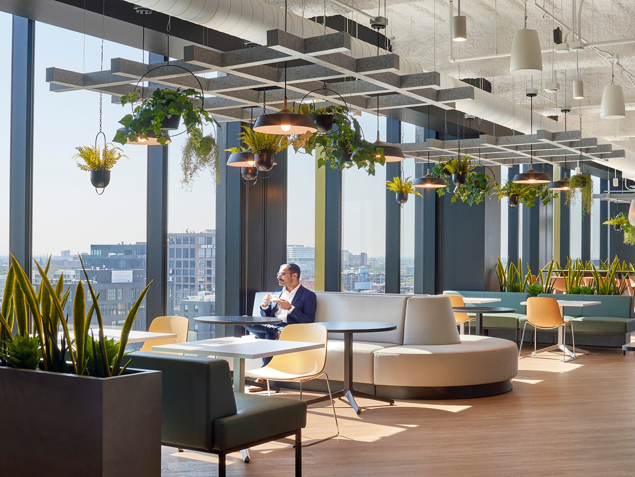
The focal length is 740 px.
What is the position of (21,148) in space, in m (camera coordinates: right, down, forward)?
(-2.24, -0.68, 5.68)

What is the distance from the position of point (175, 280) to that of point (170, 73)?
287 cm

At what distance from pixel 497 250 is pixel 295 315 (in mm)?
5803

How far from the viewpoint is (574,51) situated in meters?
6.93

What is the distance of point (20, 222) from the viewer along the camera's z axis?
573 centimetres

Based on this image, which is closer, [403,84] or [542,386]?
[403,84]

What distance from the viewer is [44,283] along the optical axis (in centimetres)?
331

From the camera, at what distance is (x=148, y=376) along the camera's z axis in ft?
10.4

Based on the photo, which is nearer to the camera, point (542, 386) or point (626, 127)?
point (542, 386)

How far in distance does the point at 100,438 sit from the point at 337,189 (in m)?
6.55

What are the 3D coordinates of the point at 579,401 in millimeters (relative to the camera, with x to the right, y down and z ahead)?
(2132, 1324, 5951)

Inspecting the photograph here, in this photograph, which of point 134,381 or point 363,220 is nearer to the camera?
point 134,381

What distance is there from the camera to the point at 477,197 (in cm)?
902

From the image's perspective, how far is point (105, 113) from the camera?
647 centimetres

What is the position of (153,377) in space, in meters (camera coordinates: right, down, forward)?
(-0.70, 0.60, 3.19)

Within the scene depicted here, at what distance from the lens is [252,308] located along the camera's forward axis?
7640 millimetres

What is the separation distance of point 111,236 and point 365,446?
10.4 feet

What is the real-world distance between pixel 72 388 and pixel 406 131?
27.0 ft

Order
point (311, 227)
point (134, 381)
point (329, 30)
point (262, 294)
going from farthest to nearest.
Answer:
point (311, 227) → point (262, 294) → point (329, 30) → point (134, 381)

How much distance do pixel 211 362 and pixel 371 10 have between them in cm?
432

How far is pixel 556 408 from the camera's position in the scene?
5659 mm

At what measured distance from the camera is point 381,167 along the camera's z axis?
32.8ft

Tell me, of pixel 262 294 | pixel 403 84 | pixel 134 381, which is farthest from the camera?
pixel 262 294
